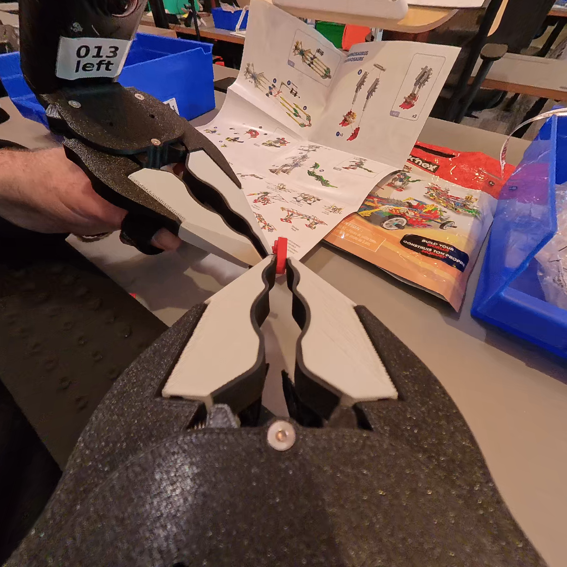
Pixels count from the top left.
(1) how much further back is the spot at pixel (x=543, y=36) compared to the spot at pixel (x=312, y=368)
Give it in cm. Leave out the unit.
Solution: 337.1
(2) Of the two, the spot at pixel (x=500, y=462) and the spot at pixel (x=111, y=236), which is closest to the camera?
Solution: spot at pixel (x=500, y=462)
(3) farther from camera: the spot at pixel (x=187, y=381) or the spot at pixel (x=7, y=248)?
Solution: spot at pixel (x=7, y=248)
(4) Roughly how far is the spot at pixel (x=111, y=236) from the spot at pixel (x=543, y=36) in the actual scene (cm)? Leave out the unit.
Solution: 617.2
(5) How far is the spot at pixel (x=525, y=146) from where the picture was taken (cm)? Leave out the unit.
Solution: 44.7
